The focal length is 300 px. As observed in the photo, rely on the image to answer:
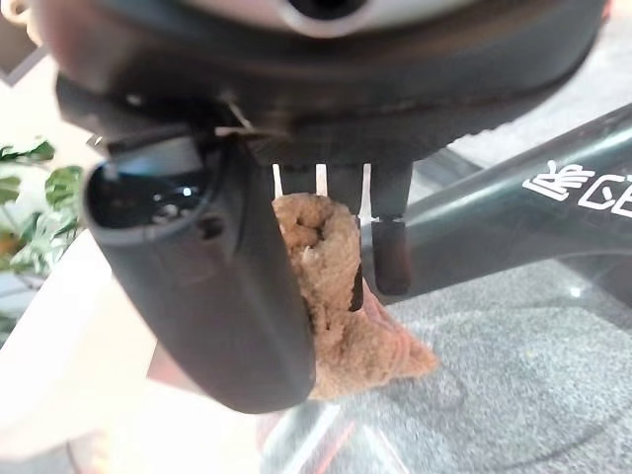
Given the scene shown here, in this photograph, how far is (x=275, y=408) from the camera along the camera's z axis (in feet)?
0.288

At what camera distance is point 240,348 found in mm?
68

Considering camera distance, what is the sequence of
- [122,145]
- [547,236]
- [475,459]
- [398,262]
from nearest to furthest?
[122,145]
[398,262]
[547,236]
[475,459]

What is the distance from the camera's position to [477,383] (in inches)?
16.22

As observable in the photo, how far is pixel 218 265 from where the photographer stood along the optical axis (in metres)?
0.054

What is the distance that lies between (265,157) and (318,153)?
1.3 centimetres

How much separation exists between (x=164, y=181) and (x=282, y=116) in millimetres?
24

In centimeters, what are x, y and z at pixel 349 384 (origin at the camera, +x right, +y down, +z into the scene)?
(1.0, 4.6, 9.7)

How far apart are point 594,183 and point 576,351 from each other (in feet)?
1.179

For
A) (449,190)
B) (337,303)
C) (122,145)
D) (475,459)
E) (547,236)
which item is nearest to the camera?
(122,145)

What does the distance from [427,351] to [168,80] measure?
0.127 m

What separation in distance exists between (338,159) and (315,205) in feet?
0.071

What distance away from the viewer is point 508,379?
1.308 feet

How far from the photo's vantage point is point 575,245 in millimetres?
152

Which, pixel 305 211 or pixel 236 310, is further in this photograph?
pixel 305 211

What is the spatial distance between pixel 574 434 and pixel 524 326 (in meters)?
0.140

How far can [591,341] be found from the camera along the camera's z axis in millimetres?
390

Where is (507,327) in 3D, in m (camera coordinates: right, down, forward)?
(0.280, 0.124, 0.445)

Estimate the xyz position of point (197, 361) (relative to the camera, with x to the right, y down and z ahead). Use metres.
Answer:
(-0.028, 0.028, 0.070)

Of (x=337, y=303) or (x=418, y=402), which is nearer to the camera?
(x=337, y=303)

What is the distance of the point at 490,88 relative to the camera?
0.165ft

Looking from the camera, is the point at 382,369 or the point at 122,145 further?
the point at 382,369

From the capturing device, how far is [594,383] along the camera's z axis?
0.359 metres
